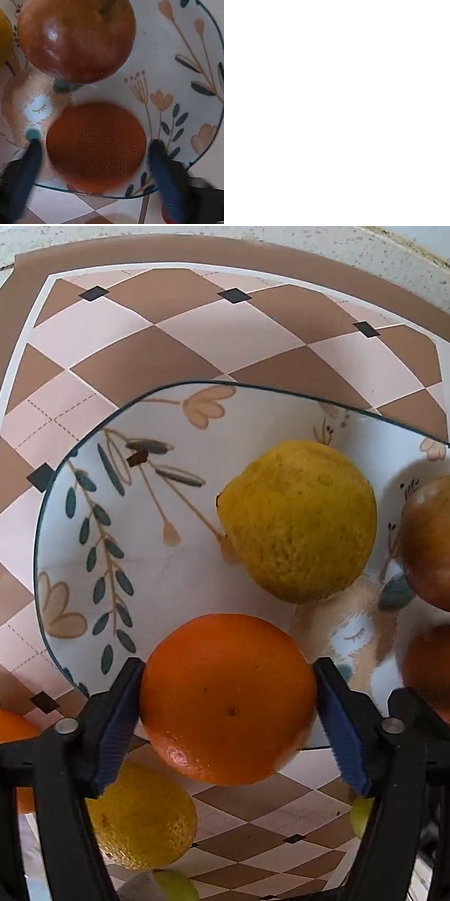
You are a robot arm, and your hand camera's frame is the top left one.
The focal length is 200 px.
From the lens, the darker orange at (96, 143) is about 9.5 cm away.
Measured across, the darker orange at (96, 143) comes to 5.2 cm.
